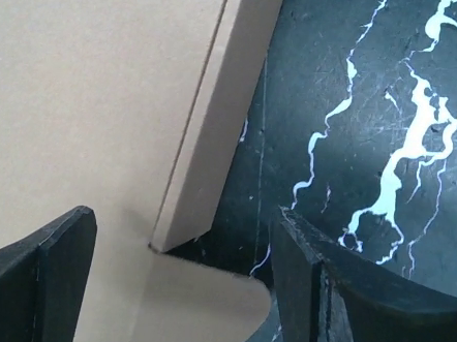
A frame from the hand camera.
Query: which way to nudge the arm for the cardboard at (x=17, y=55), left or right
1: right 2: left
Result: 2
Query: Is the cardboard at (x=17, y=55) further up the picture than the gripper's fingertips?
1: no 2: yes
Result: 2
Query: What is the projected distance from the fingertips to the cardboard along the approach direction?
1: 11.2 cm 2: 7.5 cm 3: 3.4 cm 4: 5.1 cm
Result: 2
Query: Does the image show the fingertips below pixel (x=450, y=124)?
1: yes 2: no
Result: 1
